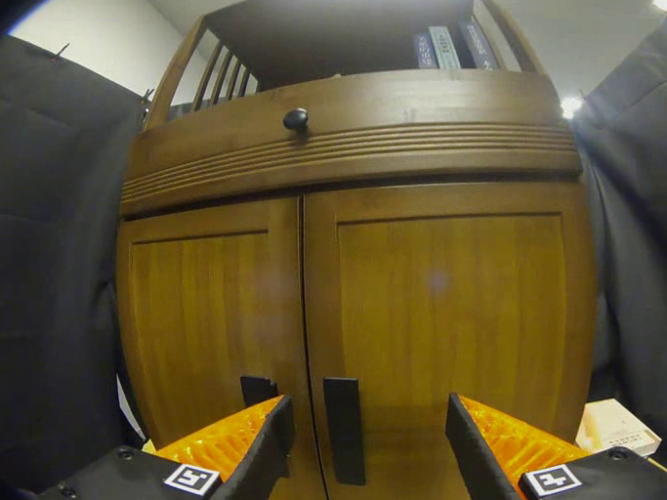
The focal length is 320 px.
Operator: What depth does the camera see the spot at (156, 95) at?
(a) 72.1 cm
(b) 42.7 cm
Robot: b
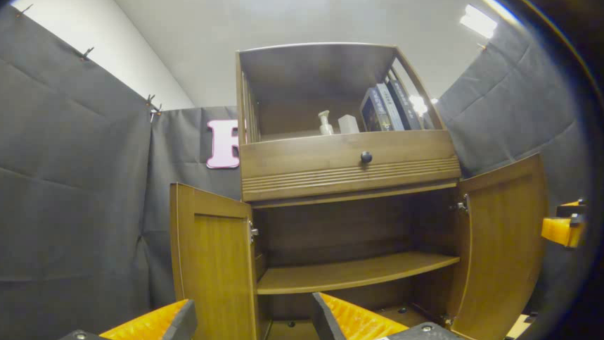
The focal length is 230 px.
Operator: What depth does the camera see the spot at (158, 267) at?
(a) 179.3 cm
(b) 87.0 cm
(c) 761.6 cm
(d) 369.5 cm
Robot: b
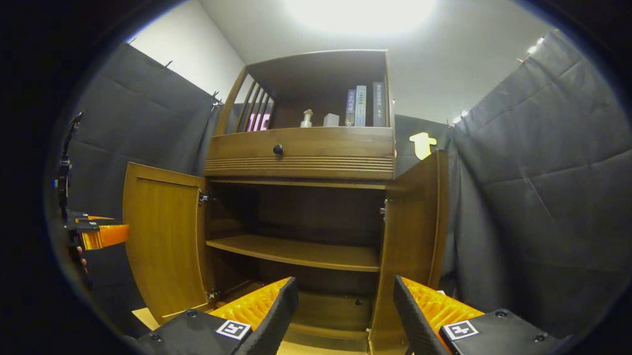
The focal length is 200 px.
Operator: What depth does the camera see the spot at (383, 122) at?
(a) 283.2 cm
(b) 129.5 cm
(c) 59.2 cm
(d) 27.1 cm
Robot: c
